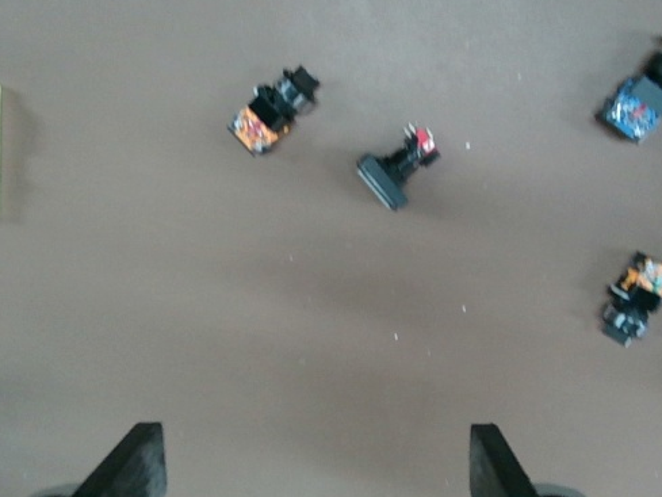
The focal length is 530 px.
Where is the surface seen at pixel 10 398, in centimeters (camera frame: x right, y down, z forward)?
(-34.0, 15.9, 56.2)

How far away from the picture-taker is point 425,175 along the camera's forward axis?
0.44m

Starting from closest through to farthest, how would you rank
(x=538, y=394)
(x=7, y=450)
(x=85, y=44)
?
(x=85, y=44) < (x=538, y=394) < (x=7, y=450)

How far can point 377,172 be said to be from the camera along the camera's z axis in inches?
16.29

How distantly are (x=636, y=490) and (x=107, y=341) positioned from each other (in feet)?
1.79

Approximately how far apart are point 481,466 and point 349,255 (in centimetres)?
34.0

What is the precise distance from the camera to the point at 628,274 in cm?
43.5

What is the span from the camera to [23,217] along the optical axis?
0.50 metres

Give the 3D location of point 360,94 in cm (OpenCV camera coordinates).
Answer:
(2.5, -12.6, 42.9)

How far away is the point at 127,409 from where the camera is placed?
0.55m

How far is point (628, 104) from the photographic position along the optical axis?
381 millimetres

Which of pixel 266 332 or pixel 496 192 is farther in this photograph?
pixel 266 332

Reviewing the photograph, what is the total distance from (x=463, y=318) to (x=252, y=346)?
0.20 meters

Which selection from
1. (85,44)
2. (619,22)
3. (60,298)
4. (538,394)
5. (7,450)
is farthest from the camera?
(7,450)

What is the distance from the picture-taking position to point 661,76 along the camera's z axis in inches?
14.74

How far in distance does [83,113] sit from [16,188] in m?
0.10

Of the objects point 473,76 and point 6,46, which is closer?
point 473,76

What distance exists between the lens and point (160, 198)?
47.7cm

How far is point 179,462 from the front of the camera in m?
0.56

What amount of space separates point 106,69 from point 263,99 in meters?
0.15

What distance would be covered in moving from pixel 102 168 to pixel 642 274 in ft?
1.55

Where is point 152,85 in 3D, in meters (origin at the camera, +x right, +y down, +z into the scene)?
(-0.151, -0.138, 0.448)

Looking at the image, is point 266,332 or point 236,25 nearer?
point 236,25
